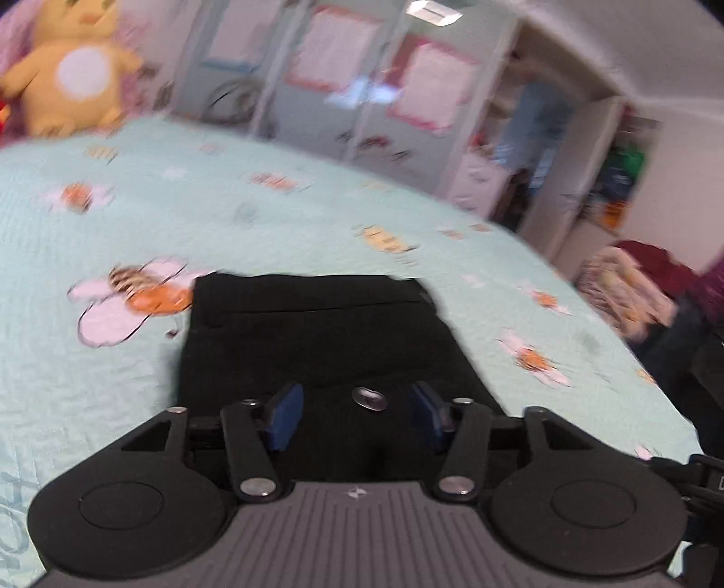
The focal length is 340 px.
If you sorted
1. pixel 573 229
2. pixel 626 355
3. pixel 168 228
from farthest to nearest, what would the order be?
pixel 573 229 > pixel 626 355 > pixel 168 228

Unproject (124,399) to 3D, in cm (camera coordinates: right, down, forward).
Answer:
(-16.2, 6.4, 19.1)

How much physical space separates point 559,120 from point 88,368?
3624mm

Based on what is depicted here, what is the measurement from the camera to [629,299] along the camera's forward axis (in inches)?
46.43

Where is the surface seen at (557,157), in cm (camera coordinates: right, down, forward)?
(194.4, -144.7, 260.4)

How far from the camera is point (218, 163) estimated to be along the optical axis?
0.744 m

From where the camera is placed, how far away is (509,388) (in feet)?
1.228

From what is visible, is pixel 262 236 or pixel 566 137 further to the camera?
pixel 566 137

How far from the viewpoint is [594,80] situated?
1828 millimetres

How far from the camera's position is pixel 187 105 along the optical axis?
6.008ft

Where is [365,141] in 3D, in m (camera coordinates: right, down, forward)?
(0.071, -1.109, 2.080)

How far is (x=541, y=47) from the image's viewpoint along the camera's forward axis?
179.9 cm

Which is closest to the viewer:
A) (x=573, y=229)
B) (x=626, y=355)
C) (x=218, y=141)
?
(x=626, y=355)

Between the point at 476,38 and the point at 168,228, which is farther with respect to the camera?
the point at 476,38

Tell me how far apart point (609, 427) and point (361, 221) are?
1.968 feet

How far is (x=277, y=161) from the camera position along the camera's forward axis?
37.44 inches

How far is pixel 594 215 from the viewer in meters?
2.265

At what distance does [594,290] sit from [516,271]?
92.2 cm

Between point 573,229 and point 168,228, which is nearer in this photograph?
point 168,228

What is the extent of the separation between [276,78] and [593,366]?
2294mm

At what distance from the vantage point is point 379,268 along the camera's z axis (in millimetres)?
524

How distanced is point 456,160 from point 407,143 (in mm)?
367

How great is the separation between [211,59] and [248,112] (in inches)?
20.41
